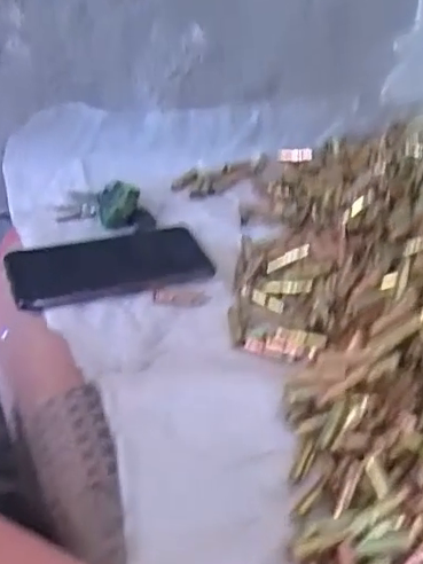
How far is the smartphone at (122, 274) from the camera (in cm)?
56.9
